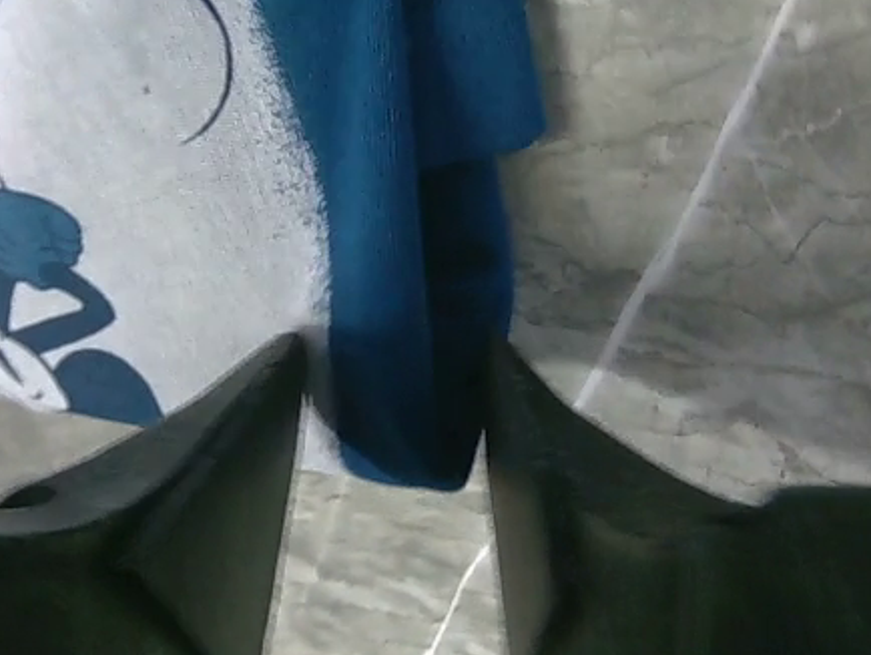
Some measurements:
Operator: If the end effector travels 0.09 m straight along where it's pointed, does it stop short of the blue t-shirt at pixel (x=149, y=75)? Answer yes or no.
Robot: No.
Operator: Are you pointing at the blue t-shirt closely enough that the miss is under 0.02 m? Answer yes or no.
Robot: No.
